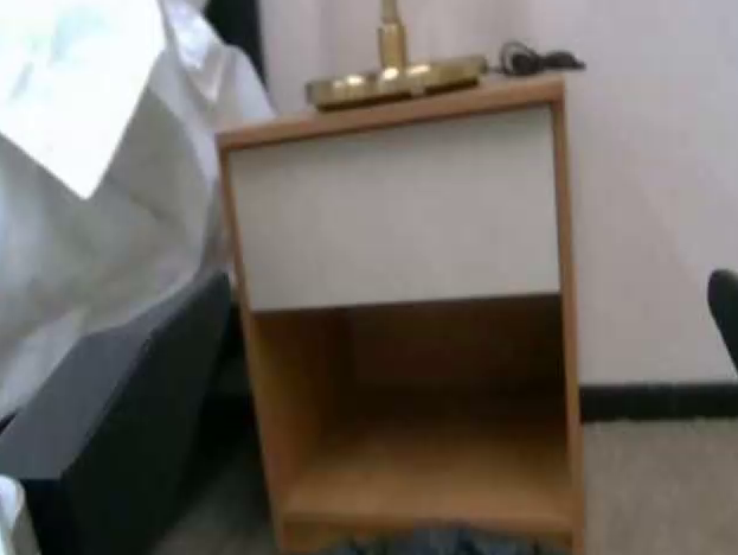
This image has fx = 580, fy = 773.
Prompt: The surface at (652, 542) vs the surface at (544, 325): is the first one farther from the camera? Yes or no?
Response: no

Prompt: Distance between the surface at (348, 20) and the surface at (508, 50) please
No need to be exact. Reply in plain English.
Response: Looks like 257 mm.

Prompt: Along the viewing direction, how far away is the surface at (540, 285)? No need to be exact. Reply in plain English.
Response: Maybe 595 mm.

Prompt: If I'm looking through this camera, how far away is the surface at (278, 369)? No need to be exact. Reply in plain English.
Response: Somewhere near 770 mm.

